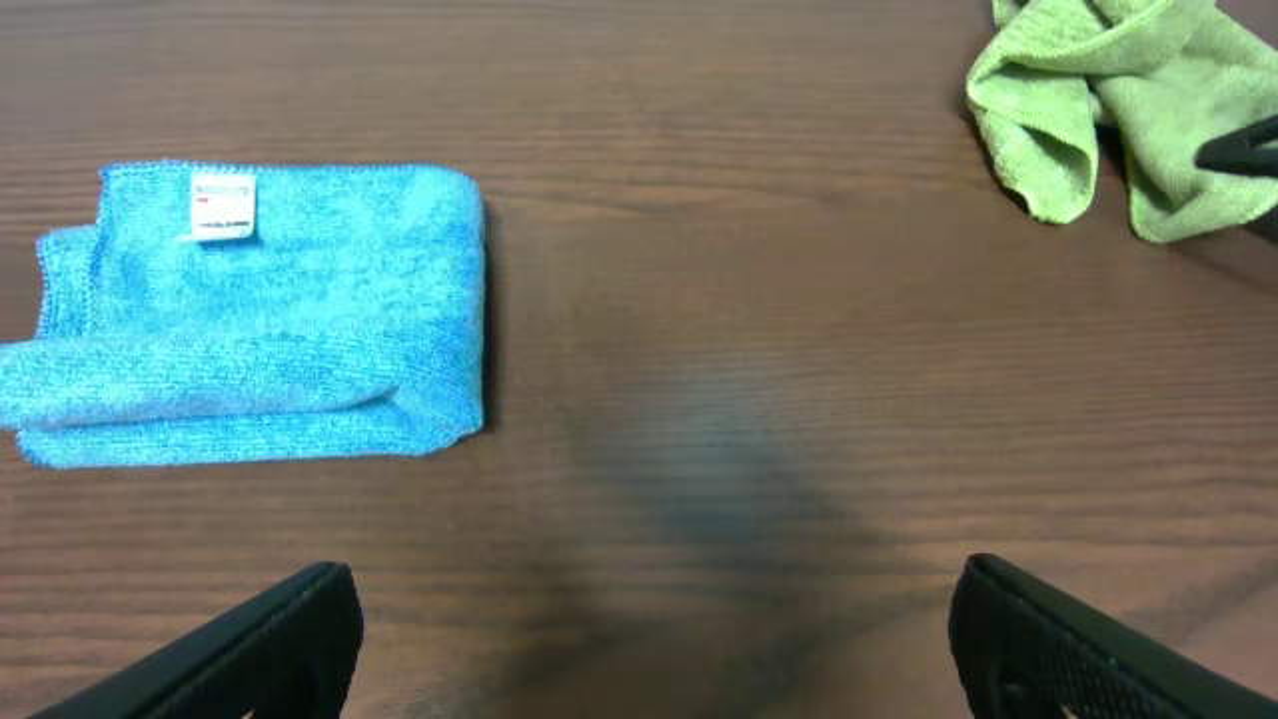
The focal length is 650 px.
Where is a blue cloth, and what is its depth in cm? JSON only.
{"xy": [276, 346], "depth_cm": 21.1}
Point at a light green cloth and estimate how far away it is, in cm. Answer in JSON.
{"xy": [1179, 68], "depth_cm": 30.9}
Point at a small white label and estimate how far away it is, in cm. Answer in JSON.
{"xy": [224, 192], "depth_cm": 24.7}
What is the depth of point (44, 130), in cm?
33.7
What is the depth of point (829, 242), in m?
0.29
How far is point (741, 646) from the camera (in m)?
0.19
